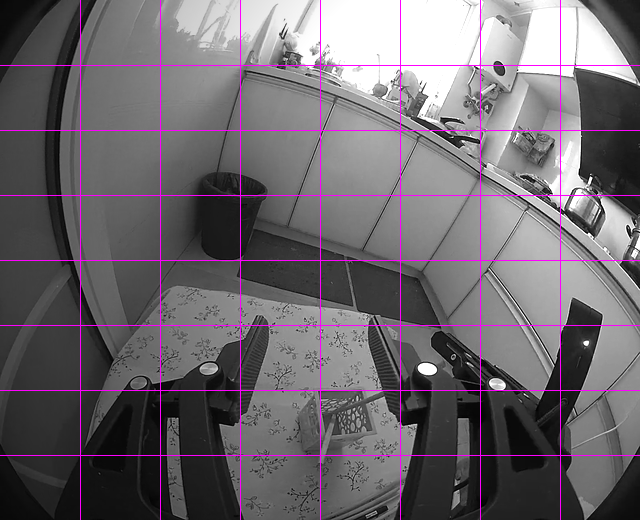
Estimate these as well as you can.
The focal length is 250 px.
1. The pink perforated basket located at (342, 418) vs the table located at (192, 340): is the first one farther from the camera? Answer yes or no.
no
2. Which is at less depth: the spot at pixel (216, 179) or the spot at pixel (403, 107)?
The spot at pixel (216, 179) is the nearer one.
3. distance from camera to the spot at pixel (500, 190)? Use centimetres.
Estimated at 87.0 centimetres.
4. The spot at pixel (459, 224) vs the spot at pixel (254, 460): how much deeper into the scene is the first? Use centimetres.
I'd say 88.0 centimetres.
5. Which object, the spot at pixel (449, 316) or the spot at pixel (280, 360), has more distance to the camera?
Farther: the spot at pixel (449, 316)
